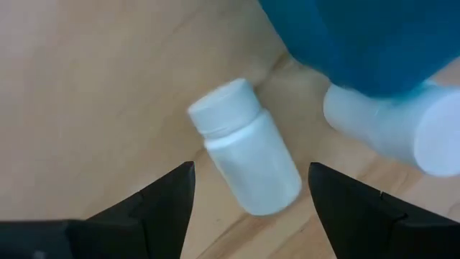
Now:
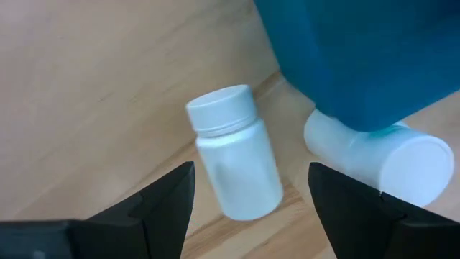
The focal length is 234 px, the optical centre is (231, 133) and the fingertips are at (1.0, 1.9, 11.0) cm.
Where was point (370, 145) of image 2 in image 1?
[397, 112]
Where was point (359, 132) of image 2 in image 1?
[379, 100]
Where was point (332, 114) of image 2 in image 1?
[348, 85]
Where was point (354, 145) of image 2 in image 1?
[379, 115]
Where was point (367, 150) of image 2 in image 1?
[395, 118]
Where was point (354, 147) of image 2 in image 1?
[379, 116]
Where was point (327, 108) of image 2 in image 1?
[342, 79]
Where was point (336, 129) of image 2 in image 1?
[356, 101]
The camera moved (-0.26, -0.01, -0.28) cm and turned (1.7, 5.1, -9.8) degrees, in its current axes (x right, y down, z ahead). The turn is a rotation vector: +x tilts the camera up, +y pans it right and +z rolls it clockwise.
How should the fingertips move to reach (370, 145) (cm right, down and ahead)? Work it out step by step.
In image 1: (397, 112)
Lens distortion: small
Without the rotation = (397, 112) rotated by (-1.7, -5.1, 9.8) degrees = (368, 145)
Shift in x = 368 - 370 = -2 px, too small to triangulate
Depth by eye ≈ 10.1 cm
Right of the camera = (x - centre x) * depth / focal length = (370 - 231) * 10.1 / 234 = 6.0 cm
Down from the camera = (y - centre y) * depth / focal length = (145 - 133) * 10.1 / 234 = 0.5 cm
From the fingertips = (right, down, depth) - fingertips = (6.0, 0.5, 10.1) - (1.0, 1.9, 11.0) = (5.0, -1.4, -0.9) cm
Between the fingers? no
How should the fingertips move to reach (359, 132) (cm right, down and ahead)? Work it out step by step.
In image 1: (379, 100)
Lens distortion: small
Without the rotation = (379, 100) rotated by (-1.7, -5.1, 9.8) degrees = (354, 131)
Shift in x = 354 - 359 = -5 px, too small to triangulate
Depth by eye ≈ 10.9 cm
Right of the camera = (x - centre x) * depth / focal length = (359 - 231) * 10.9 / 234 = 6.0 cm
Down from the camera = (y - centre y) * depth / focal length = (132 - 133) * 10.9 / 234 = 0.0 cm
From the fingertips = (right, down, depth) - fingertips = (6.0, 0.0, 10.9) - (1.0, 1.9, 11.0) = (5.0, -1.9, -0.1) cm
Between the fingers? no
